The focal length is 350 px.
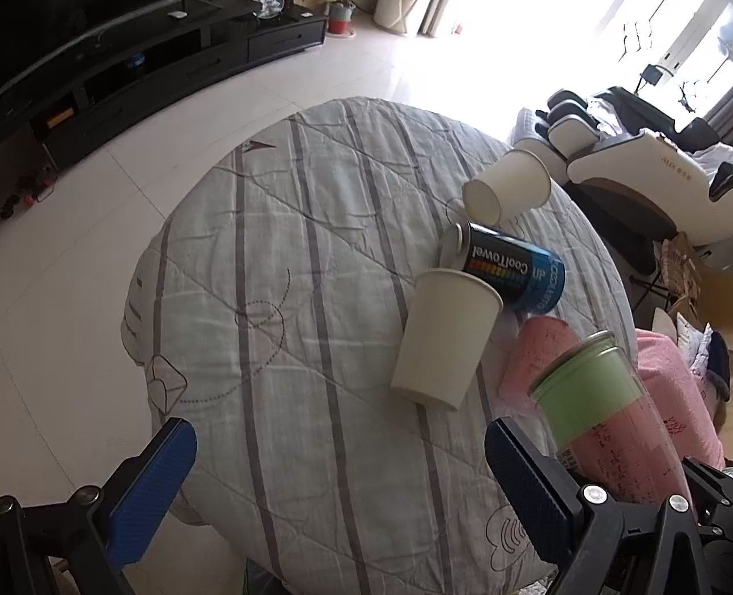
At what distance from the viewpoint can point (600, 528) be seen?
2.00 inches

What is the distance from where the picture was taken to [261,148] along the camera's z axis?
0.325 meters

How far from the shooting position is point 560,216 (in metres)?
0.406

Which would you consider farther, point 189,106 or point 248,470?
point 189,106

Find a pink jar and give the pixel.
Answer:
(539, 361)

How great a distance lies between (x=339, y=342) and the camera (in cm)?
26.4

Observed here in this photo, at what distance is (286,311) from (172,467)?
18.5cm

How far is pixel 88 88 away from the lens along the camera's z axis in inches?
33.46

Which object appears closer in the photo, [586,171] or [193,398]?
[193,398]

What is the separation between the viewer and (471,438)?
26.0 cm

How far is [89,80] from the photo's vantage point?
83.3 cm

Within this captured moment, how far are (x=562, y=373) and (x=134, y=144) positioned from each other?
1.569 m

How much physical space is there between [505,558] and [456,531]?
6.5cm

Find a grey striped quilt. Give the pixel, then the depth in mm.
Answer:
(289,287), 271 mm

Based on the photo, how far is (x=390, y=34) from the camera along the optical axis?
1.986 metres

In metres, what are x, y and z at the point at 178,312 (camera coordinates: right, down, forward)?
(-0.143, 0.010, 0.240)

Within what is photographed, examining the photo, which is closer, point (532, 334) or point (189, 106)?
point (532, 334)

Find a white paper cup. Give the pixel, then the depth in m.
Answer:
(445, 338), 0.230 m

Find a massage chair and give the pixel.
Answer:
[652, 168]

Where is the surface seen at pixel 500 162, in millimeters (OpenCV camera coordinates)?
(145, -145, 336)

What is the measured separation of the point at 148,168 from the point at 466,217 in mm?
1247
